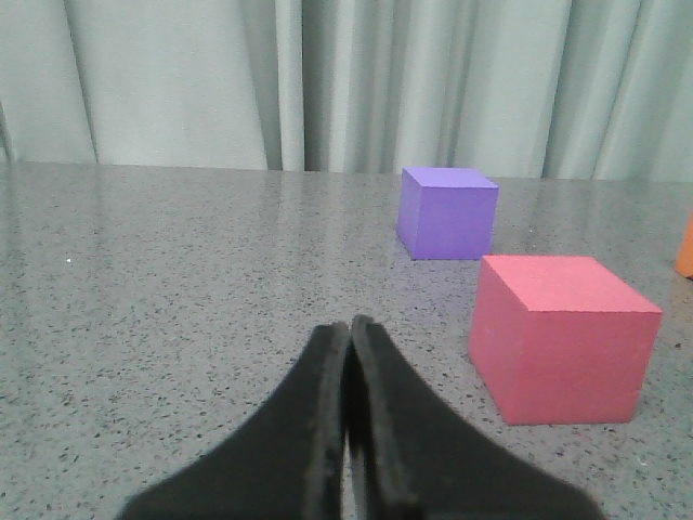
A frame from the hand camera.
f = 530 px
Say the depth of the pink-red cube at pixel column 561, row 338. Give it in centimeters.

22.7 centimeters

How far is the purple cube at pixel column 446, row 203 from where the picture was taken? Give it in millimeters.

398 millimeters

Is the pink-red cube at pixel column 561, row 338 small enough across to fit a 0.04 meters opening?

no

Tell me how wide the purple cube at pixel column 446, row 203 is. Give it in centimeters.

7.7 centimeters

